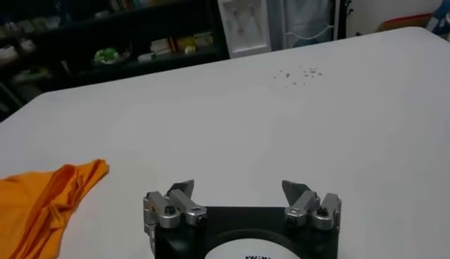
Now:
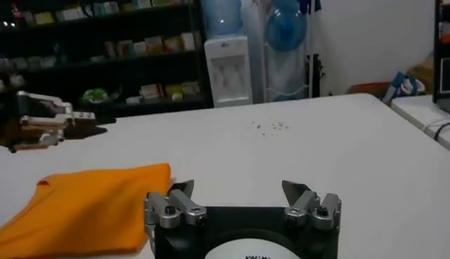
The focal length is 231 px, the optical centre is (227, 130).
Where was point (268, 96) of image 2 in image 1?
[288, 41]
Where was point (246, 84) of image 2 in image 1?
[263, 30]
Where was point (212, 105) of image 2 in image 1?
[228, 56]
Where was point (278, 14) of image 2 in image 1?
out of view
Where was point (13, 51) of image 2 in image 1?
[15, 14]
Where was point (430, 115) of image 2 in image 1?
out of view
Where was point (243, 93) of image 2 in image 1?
[261, 40]
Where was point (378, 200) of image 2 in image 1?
[441, 152]
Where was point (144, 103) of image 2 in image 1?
[156, 60]
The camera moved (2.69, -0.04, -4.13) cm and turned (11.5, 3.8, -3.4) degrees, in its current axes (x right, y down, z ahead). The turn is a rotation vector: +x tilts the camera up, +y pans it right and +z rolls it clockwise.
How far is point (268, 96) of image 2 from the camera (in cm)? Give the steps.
Same point in image 1: (288, 41)
Lens distortion: small
With the camera's turn undone = (288, 41) rotated by (-11.5, -3.8, 3.4) degrees = (273, 95)
Parallax in x = 273 − 268 = 5 px, too small to triangulate
Estimated depth ≈ 197.0 cm
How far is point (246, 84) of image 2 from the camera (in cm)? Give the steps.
Same point in image 1: (263, 30)
Lens distortion: small
With the camera's turn undone = (263, 30) rotated by (-11.5, -3.8, 3.4) degrees = (250, 84)
Parallax in x = 250 − 246 = 4 px, too small to triangulate
Estimated depth ≈ 169.4 cm
